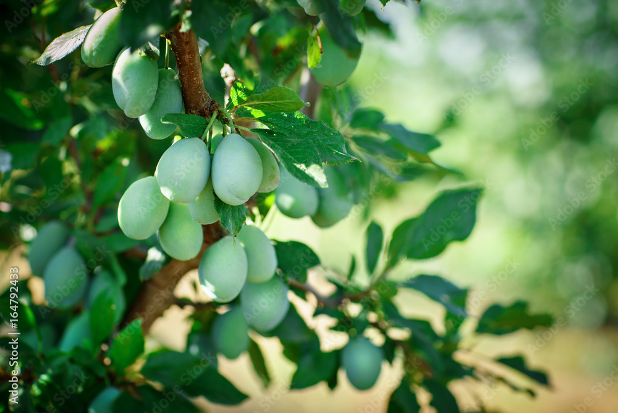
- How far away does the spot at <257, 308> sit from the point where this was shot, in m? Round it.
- Approx. 0.44 meters
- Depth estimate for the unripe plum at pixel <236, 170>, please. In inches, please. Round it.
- Approx. 12 inches
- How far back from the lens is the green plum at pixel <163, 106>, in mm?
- Approx. 329 millimeters
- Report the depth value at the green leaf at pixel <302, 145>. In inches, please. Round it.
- Approx. 13 inches
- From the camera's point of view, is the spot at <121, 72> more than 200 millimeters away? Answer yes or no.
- Yes
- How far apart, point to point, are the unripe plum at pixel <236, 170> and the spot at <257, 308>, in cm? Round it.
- Approx. 17 centimeters
